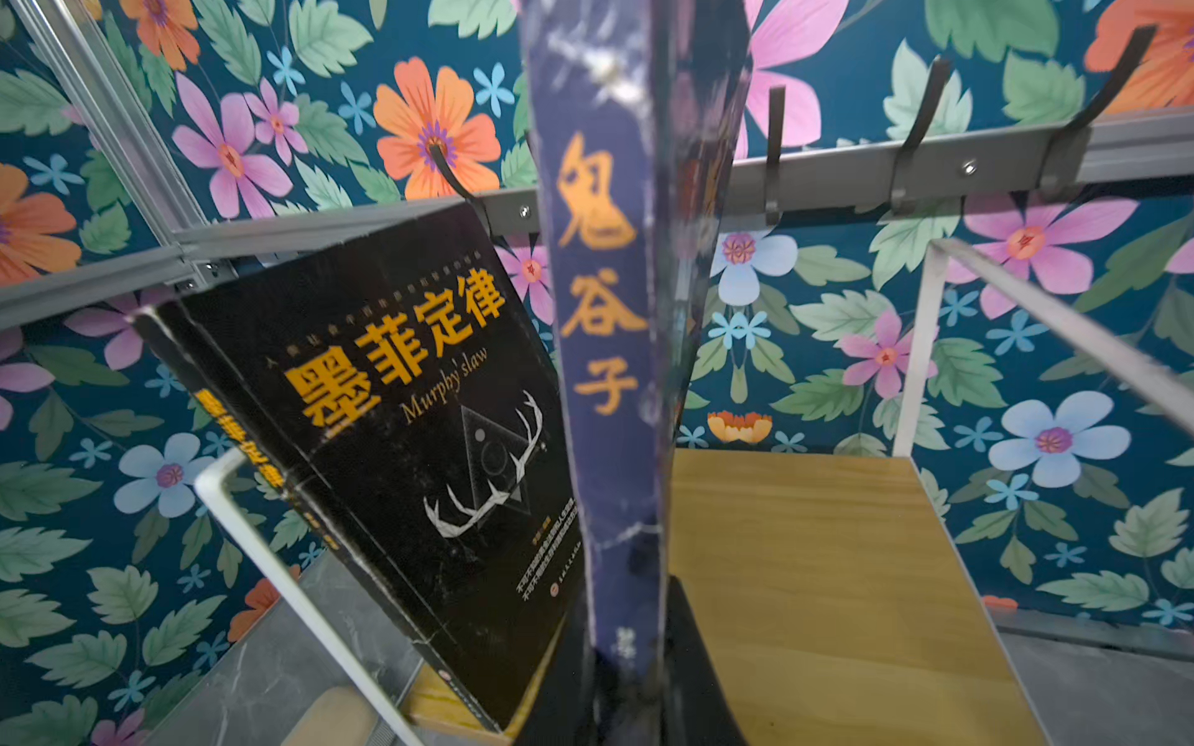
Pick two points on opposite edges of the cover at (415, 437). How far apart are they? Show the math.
Real span ≈ 13.8 cm
Opposite edges: (314, 526), (535, 333)
Span in the image = √((535 - 314)² + (526 - 333)²) = 293 px
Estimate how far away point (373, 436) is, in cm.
16.5
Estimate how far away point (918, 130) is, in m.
0.23
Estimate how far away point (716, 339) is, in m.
0.39
